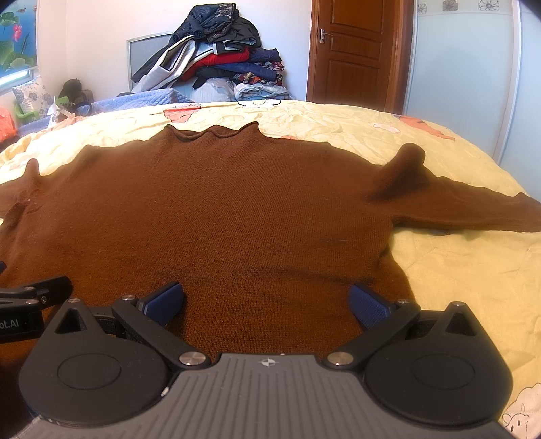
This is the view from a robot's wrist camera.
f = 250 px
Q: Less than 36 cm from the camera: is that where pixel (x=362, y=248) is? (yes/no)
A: Yes
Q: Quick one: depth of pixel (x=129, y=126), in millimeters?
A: Depth: 430 mm.
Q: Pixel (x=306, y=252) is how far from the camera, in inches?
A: Looks like 6.7 in.
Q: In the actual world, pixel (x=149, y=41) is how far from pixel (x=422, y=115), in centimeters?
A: Straight line: 237.5 cm.
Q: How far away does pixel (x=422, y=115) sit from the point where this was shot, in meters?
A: 1.039 m from the camera.
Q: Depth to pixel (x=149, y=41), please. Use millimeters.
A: I'd say 1721 mm.
